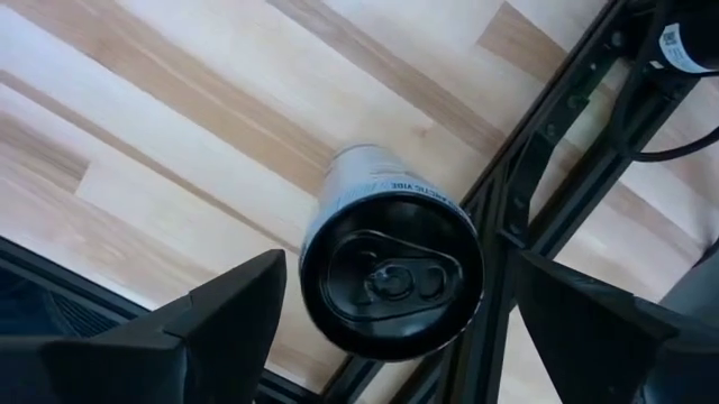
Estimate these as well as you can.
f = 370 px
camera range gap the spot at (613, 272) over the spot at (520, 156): 6 cm
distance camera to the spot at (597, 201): 27 cm
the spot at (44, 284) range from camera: 25 cm
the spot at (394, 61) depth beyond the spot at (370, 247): 13 cm
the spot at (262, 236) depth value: 26 cm
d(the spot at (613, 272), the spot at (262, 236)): 28 cm
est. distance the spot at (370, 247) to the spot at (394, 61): 17 cm
